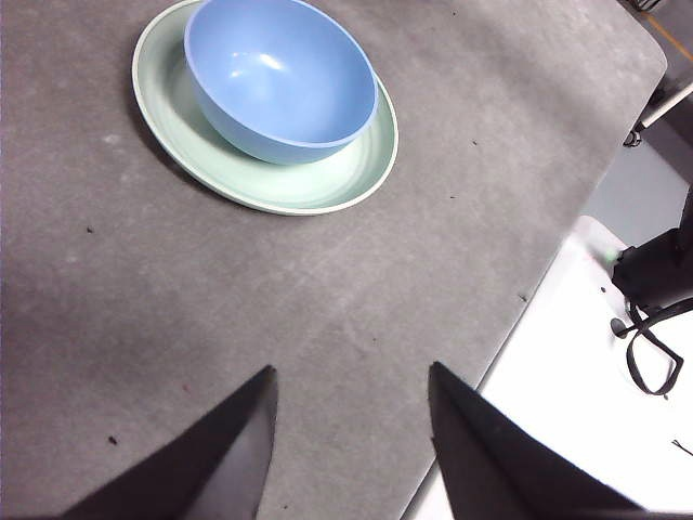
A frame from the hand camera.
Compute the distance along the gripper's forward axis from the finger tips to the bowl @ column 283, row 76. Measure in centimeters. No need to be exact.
33

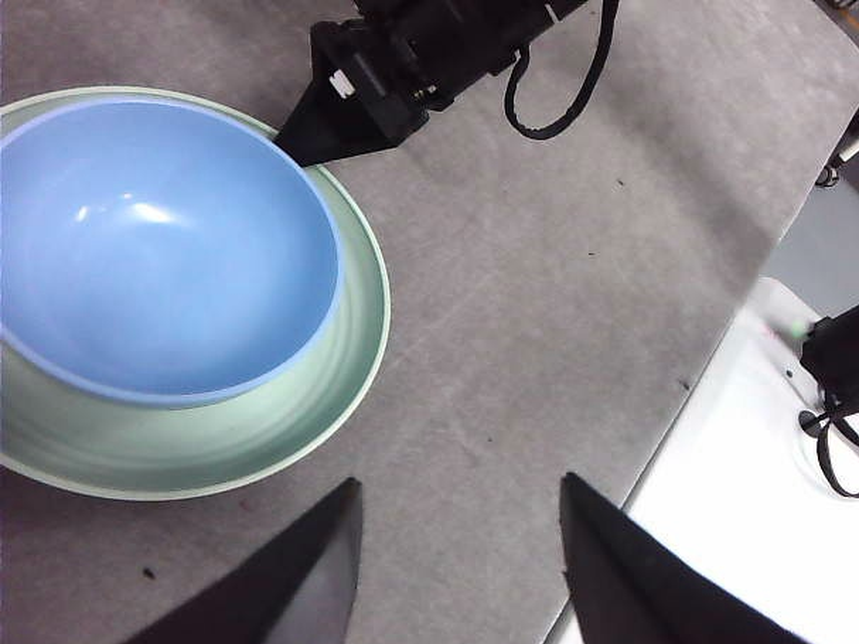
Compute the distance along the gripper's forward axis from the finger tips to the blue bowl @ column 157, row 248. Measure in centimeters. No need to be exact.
18

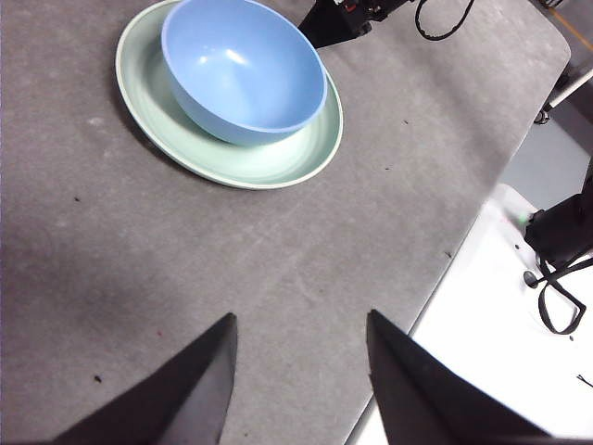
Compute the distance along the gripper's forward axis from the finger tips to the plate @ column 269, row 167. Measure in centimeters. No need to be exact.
26

